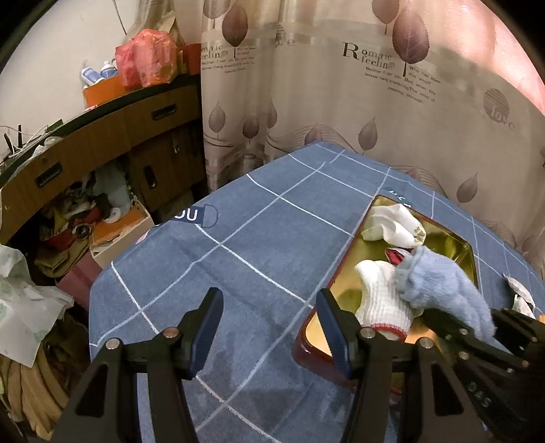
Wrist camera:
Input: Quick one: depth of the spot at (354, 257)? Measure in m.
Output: Looks like 0.236 m.
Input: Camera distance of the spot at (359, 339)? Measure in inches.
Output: Somewhere near 2.8 in.
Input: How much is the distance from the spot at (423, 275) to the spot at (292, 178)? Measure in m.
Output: Looks like 0.274 m.
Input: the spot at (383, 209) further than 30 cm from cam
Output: No.
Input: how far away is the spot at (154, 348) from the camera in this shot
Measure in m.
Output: 0.061 m or so.
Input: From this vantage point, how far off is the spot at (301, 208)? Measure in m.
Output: I'd say 0.303 m.
